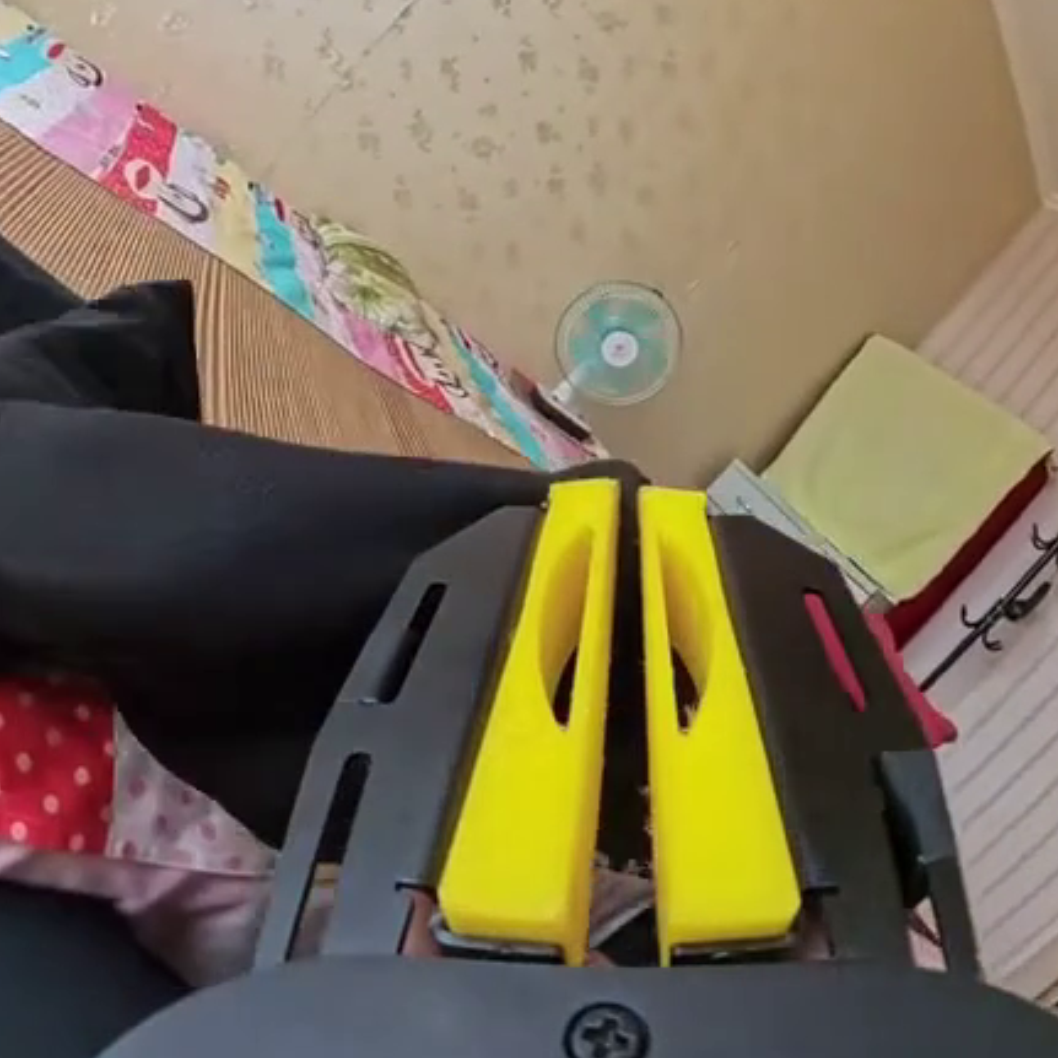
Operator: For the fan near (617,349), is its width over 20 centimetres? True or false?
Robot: True
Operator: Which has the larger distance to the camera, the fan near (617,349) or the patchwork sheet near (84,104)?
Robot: The fan, it's more distant.
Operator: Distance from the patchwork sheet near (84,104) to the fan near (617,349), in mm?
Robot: My estimate is 1428 millimetres.
